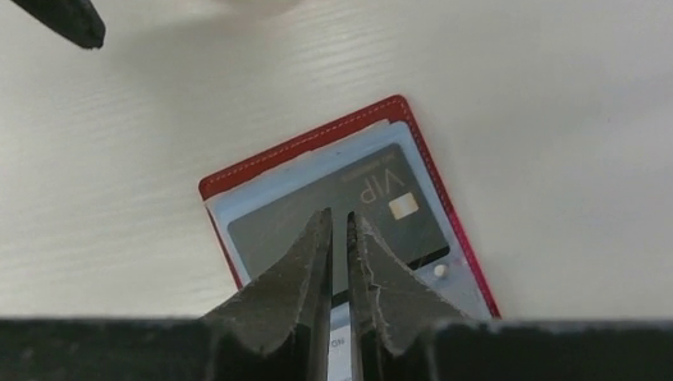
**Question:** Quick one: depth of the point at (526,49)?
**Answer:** The estimated depth of the point at (526,49) from the camera is 247 mm.

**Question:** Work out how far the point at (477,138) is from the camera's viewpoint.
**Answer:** In this image, the depth of the point at (477,138) is roughly 249 mm.

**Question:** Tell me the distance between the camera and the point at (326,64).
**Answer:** The image puts the point at (326,64) at a depth of 256 mm.

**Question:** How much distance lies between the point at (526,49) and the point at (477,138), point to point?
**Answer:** The estimated distance from the point at (477,138) to the point at (526,49) is 47 mm.

